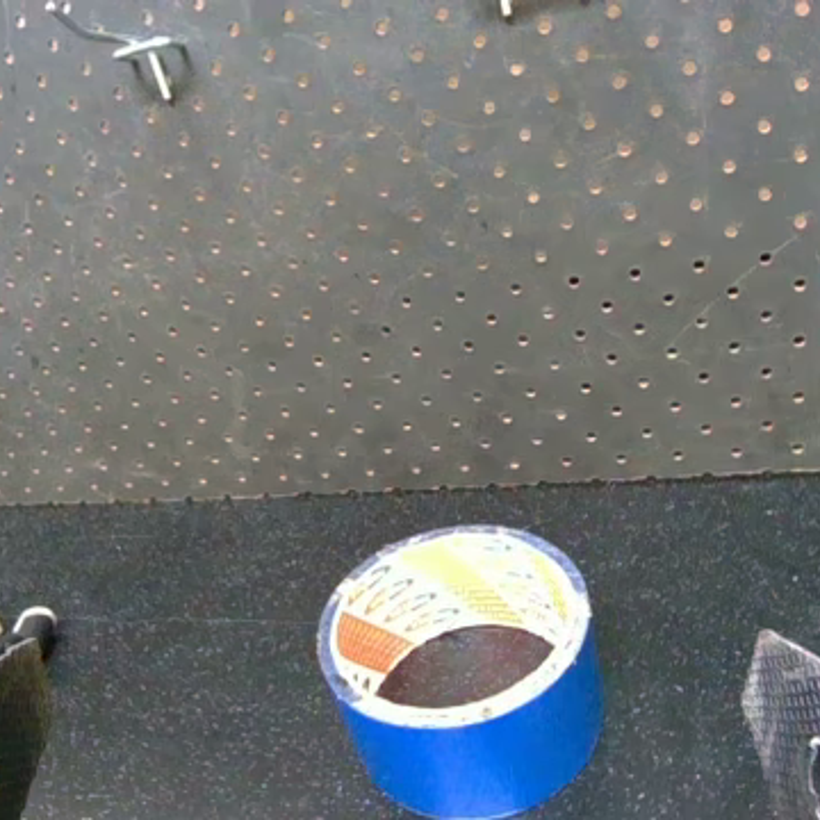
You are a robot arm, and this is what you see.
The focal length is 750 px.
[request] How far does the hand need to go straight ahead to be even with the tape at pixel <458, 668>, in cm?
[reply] I'd say 13.6 cm.
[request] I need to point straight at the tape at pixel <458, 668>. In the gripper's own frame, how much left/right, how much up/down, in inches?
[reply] The in-plane displacement from the gripper axis to the tape at pixel <458, 668> amounts to 0.8 in right and 5.9 in down.
